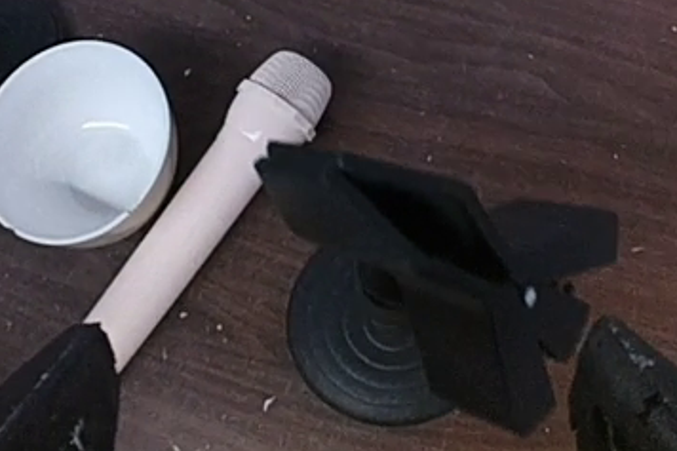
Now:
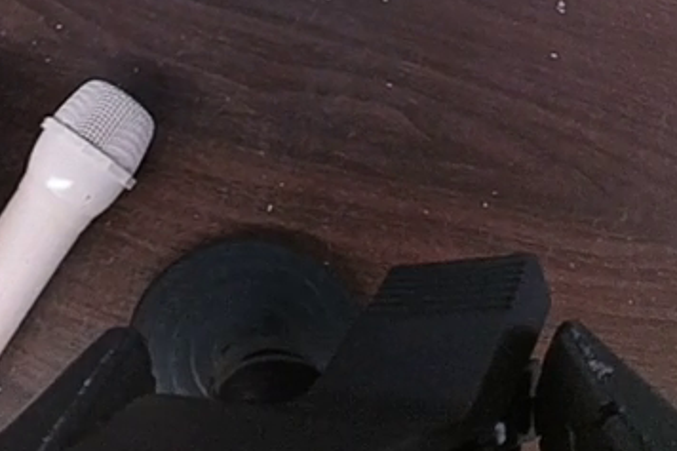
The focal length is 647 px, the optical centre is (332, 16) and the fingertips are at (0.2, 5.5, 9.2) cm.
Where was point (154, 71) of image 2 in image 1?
[331, 50]
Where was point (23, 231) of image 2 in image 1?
[220, 171]
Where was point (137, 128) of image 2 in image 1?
[318, 86]
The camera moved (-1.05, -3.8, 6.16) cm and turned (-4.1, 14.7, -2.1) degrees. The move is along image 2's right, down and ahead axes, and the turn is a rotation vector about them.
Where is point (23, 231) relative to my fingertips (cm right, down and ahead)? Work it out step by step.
Same point in image 1: (220, 171)
Lens distortion: too large to triangulate
Estimated depth ≈ 24.2 cm
Right of the camera ≈ -13.1 cm
Down from the camera ≈ 9.1 cm
Offset = (right, down, depth) - fingertips = (-13.1, 9.1, 24.2) - (0.2, 5.5, 9.2) = (-13.3, 3.6, 15.0) cm
If I closed now, would that point be between the fingertips? no
